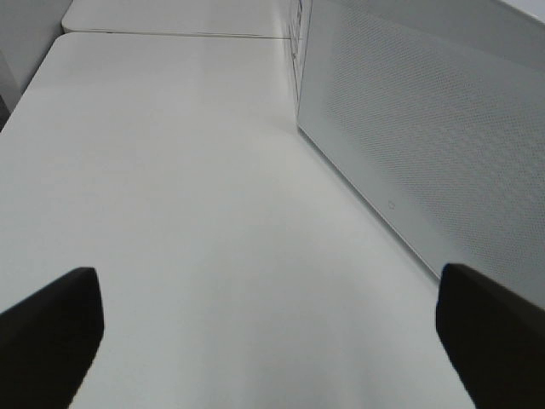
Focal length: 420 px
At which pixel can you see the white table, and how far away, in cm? column 171, row 170, 48.1 cm
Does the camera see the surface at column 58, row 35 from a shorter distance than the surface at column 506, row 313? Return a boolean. false
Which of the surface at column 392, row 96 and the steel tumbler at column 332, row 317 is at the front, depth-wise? steel tumbler not found
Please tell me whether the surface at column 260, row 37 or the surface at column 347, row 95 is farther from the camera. the surface at column 260, row 37
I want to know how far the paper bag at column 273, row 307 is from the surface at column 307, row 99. not found
